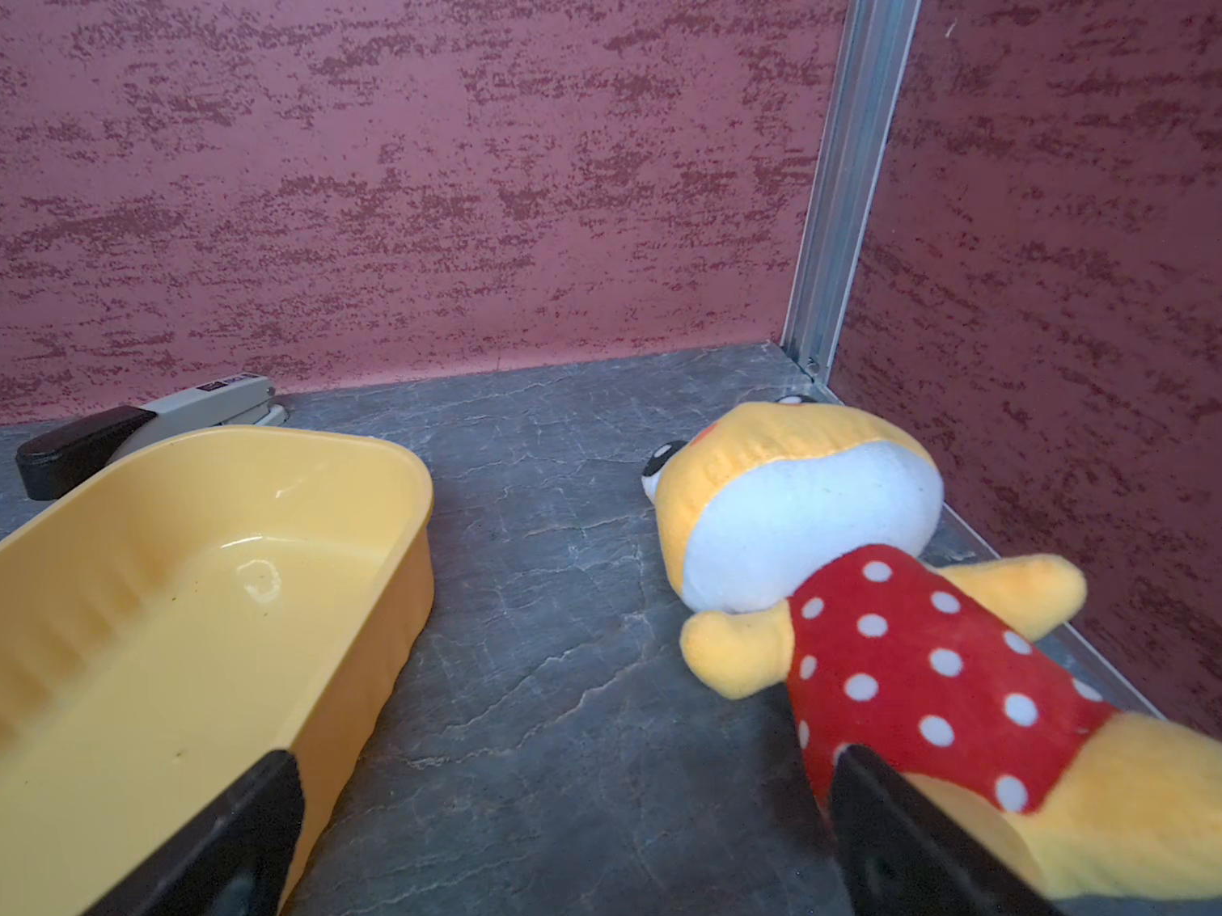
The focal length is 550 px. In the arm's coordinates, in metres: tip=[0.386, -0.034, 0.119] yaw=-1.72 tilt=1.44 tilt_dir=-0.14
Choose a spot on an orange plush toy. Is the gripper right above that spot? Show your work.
Orange plush toy: at (1114, 803)
Where the gripper would land: below the picture
Gap right in the picture: about 0.123 m
Gap up in the picture: about 0.013 m
Picture right, in the arm's axes = (cos(yaw), sin(yaw)) = (cos(-1.72), sin(-1.72)) = (-0.149, -0.989)
Picture up, in the arm's axes = (-sin(yaw), cos(yaw)) = (0.989, -0.149)
Move = gap right * picture right + gap up * picture up = 0.123 * (-0.149, -0.989) + 0.013 * (0.989, -0.149) = (-0.005, -0.124) m
Target = tip + move = (0.386, -0.034) + (-0.005, -0.124) = (0.381, -0.158) m
Length of the move = sqrt((-0.005)^2 + (-0.124)^2) = 0.124 m
Lined up (within 0.02 m)? 0.124 >= 0.02, so no
